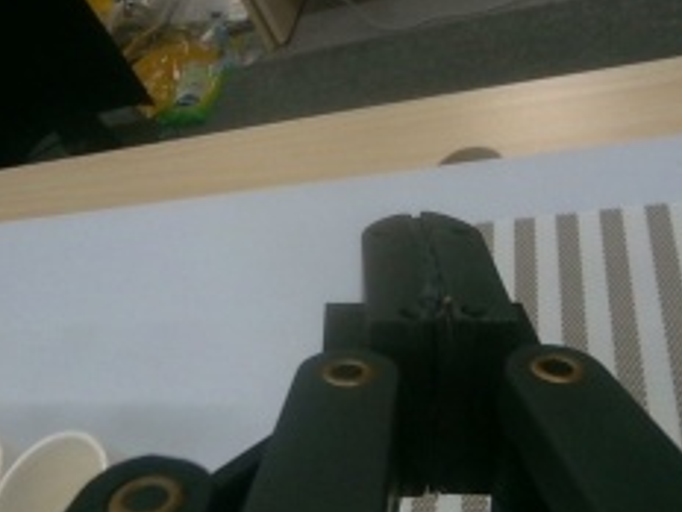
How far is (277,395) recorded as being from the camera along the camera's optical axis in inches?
13.71

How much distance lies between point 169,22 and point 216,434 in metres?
2.059

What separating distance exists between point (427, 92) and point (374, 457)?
1528 mm

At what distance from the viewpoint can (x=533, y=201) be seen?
14.05 inches

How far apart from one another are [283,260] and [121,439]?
0.139 meters

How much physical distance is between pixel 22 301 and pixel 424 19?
147.1cm

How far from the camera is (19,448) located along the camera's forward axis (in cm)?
40.0

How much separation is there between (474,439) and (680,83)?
391 millimetres

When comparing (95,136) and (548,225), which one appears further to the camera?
(95,136)

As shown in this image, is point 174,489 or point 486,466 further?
point 486,466

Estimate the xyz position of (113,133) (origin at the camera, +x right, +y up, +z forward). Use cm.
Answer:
(-64.2, 34.5, 180.6)

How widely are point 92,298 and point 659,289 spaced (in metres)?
0.363

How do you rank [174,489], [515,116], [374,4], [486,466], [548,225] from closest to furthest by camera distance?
[174,489], [486,466], [548,225], [515,116], [374,4]

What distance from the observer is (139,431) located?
1.217 ft

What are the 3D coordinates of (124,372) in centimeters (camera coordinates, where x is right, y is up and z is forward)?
(-13.4, -7.2, 40.3)

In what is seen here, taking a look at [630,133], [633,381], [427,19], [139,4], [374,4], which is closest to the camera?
[633,381]

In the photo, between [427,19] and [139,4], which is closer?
[427,19]

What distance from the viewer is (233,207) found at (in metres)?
0.455

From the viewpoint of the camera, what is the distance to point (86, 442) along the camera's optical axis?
29.0cm

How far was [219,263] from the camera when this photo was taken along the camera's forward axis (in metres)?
0.427

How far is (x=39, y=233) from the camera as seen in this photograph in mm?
534

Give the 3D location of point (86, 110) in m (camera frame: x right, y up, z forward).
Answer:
(-0.654, 0.375, 1.645)

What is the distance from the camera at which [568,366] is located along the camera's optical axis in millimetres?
72
